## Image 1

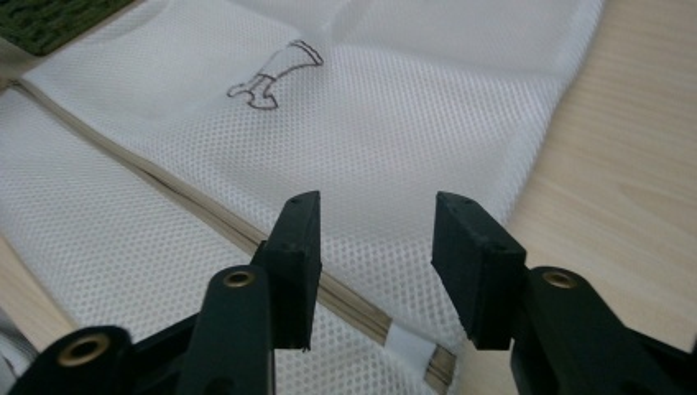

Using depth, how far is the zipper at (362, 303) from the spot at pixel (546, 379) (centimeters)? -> The vector from the zipper at (362, 303) to the spot at pixel (546, 379) has a length of 12.3 centimeters.
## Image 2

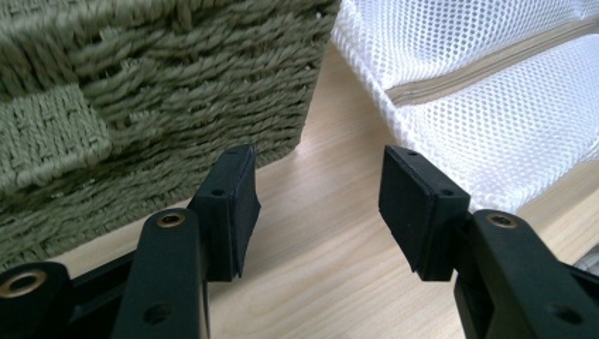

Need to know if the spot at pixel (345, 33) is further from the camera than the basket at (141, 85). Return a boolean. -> True
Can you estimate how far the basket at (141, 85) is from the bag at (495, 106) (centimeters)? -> A straight line from the bag at (495, 106) to the basket at (141, 85) would be 21.8 centimeters long.
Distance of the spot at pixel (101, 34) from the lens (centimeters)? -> The spot at pixel (101, 34) lies at roughly 7.8 centimeters from the camera.
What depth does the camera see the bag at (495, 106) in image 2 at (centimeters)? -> The range from the camera to the bag at (495, 106) in image 2 is 21.0 centimeters.
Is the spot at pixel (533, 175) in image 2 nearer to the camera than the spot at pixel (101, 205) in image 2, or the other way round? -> Of the two, the spot at pixel (101, 205) in image 2 and the spot at pixel (533, 175) in image 2, the one nearest the camera is the spot at pixel (101, 205) in image 2.
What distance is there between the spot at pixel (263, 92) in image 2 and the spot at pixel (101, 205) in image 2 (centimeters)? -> A string stretched from the spot at pixel (263, 92) in image 2 to the spot at pixel (101, 205) in image 2 would measure 9.0 centimeters.
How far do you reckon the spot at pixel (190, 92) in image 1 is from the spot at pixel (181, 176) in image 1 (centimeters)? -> A string stretched from the spot at pixel (190, 92) in image 1 to the spot at pixel (181, 176) in image 1 would measure 8.4 centimeters.
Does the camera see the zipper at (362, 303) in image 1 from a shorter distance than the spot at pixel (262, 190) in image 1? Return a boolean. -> True
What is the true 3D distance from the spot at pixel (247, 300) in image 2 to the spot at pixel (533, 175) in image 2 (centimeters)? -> The estimated distance from the spot at pixel (533, 175) in image 2 to the spot at pixel (247, 300) in image 2 is 18.4 centimeters.
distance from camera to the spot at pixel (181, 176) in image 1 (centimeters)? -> Measured from the camera, the spot at pixel (181, 176) in image 1 is 23.1 centimeters away.
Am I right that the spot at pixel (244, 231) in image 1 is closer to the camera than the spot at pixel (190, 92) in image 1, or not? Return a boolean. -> True
